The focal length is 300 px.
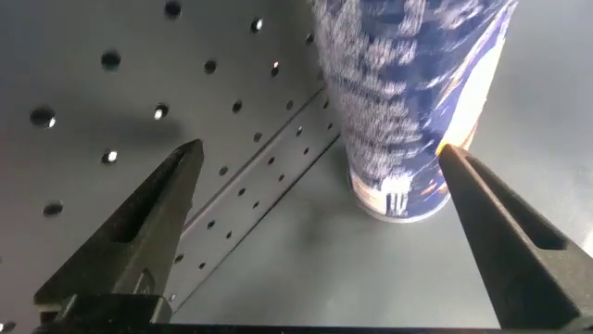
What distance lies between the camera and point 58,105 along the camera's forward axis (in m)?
0.09

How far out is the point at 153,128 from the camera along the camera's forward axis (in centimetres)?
11.5

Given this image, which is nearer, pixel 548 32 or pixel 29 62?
pixel 29 62

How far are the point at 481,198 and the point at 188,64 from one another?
0.11 m

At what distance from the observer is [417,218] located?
0.600 feet

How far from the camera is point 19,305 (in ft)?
0.39

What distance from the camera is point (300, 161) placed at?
0.681ft

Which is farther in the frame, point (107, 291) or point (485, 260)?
point (485, 260)

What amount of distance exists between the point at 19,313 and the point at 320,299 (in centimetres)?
14.0

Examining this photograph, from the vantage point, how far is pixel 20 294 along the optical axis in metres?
0.12

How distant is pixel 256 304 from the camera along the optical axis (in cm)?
18.6

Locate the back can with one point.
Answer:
[407,102]

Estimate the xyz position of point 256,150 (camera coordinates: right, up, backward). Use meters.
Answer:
(-0.022, 0.011, -0.167)

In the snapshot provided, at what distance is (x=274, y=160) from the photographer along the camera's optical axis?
0.604ft

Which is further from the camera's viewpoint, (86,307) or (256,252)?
(256,252)

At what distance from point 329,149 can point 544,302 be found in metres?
0.16

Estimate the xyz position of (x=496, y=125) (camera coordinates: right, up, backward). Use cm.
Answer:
(13.9, 3.1, -20.9)

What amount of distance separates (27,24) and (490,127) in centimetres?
24.3
